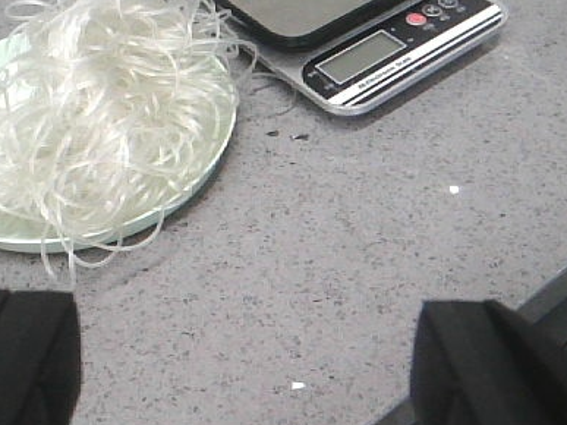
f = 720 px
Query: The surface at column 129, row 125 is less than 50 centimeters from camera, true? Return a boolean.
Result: true
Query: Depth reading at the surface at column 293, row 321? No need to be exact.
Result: around 33 centimeters
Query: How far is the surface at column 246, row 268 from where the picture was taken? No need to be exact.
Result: around 35 centimeters
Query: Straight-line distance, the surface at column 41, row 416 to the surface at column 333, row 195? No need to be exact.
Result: around 30 centimeters
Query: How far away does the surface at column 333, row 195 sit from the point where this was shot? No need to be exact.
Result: around 38 centimeters
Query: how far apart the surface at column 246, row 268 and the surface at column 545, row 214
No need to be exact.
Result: around 15 centimeters
